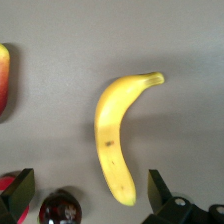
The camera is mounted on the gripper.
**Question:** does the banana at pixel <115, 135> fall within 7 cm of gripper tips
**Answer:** Nope.

